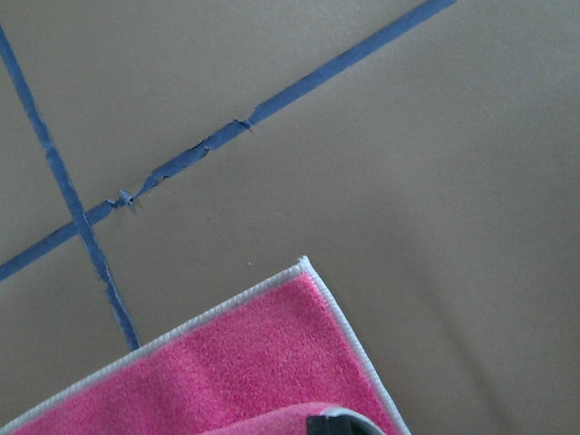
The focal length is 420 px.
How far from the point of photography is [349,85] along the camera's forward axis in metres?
0.259

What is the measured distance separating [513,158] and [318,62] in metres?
0.129

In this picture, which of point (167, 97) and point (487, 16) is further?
point (167, 97)

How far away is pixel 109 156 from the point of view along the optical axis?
0.286 m

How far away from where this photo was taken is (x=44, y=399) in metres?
0.275

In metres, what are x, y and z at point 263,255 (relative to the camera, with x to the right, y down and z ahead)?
(-0.017, 0.024, 0.258)

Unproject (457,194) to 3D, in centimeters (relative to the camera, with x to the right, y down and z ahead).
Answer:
(9.5, -1.2, 24.1)

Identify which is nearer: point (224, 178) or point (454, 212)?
point (454, 212)

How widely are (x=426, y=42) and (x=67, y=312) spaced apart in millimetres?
287

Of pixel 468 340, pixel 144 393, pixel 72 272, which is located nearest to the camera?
pixel 468 340

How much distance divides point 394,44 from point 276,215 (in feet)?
0.416

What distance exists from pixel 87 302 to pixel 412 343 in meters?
0.208

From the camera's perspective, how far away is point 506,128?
9.42 inches

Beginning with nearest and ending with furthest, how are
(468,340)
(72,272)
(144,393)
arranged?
(468,340) → (144,393) → (72,272)

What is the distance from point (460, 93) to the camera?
0.246 meters

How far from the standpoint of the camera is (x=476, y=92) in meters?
0.244

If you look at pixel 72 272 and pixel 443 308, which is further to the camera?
pixel 72 272

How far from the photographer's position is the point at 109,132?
11.32 inches

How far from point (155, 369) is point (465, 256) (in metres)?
0.198

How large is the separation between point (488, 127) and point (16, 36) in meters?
0.337

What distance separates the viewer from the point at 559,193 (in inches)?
9.08

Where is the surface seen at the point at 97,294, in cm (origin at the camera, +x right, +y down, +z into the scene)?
(-12.8, 5.2, 27.7)

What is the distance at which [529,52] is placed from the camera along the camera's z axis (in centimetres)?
24.1
